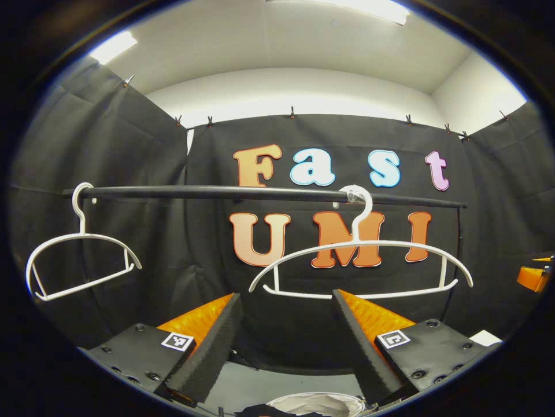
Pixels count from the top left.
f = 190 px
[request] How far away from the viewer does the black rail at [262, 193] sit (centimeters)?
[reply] 25.2 centimeters
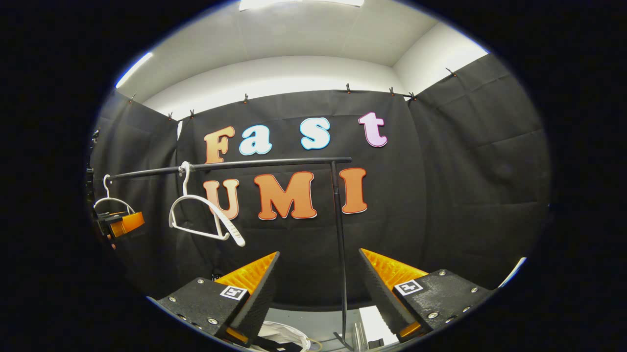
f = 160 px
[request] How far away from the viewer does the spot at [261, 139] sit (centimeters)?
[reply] 103.2 centimeters
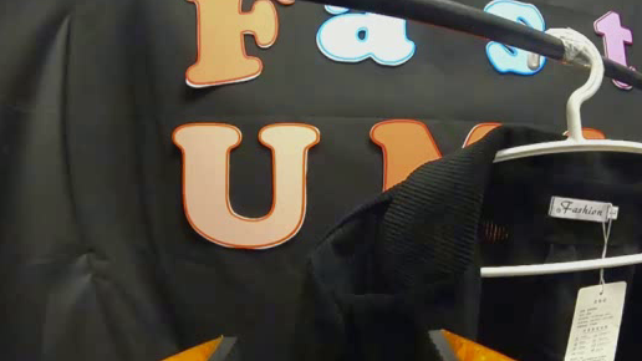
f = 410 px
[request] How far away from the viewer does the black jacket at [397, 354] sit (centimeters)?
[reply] 23.4 centimeters
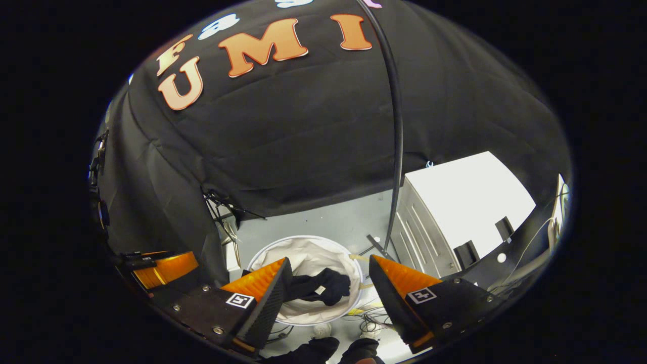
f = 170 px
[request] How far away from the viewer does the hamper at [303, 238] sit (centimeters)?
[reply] 54.3 centimeters
